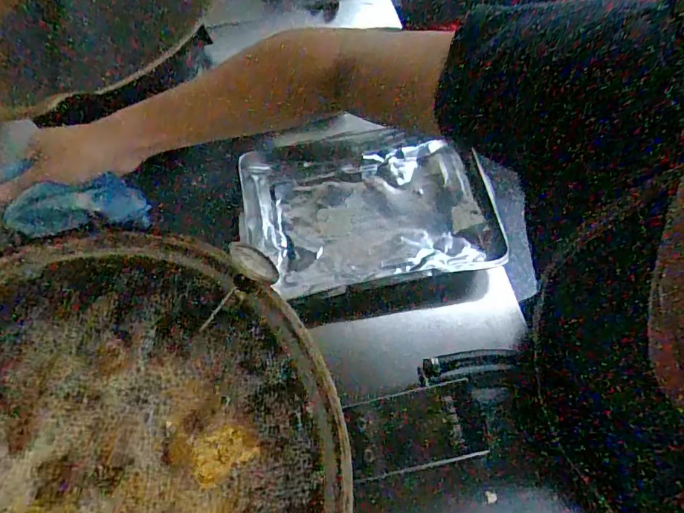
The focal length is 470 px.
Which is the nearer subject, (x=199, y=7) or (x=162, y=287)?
(x=162, y=287)

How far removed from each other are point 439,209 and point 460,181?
56mm

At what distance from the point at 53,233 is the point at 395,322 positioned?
433mm

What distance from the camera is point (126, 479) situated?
383 millimetres

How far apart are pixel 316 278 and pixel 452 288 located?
20.1 cm

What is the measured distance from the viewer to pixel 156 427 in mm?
397

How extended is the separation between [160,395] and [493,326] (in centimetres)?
46.4

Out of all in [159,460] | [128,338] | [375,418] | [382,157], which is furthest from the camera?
[382,157]

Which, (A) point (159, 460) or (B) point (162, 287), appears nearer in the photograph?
(A) point (159, 460)

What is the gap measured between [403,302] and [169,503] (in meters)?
0.386

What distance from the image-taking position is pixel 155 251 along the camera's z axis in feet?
1.509

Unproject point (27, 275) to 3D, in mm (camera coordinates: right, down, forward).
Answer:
(-307, 18, 455)

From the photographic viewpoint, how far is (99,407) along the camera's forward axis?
0.408 m

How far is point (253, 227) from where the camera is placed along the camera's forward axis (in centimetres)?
73.5

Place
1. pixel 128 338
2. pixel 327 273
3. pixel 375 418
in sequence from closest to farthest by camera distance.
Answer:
pixel 128 338 → pixel 375 418 → pixel 327 273

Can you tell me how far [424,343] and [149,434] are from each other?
40.3 cm

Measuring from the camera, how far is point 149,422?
1.310ft

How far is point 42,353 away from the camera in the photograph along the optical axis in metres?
0.433

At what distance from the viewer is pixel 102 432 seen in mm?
399

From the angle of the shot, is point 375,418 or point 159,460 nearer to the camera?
point 159,460

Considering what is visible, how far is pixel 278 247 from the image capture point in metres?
0.734

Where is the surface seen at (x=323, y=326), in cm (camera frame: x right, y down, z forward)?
(-2.7, 9.8, 65.8)

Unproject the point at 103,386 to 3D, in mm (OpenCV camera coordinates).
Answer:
(-213, 117, 417)
